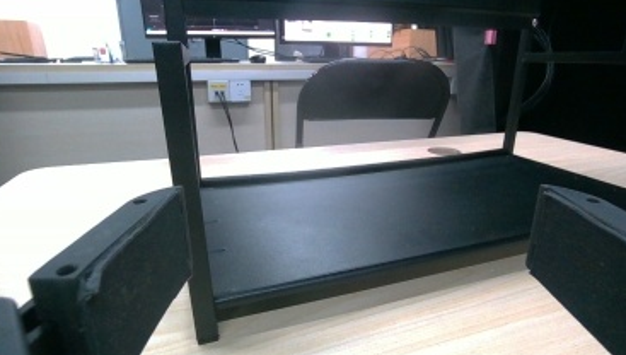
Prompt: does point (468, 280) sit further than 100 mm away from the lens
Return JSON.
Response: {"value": true}

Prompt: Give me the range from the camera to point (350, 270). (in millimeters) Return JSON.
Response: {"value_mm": 243}

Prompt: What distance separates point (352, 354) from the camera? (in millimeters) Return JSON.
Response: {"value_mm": 195}

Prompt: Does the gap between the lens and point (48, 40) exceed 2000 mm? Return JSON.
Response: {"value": true}

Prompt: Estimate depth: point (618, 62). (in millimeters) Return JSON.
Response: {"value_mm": 374}

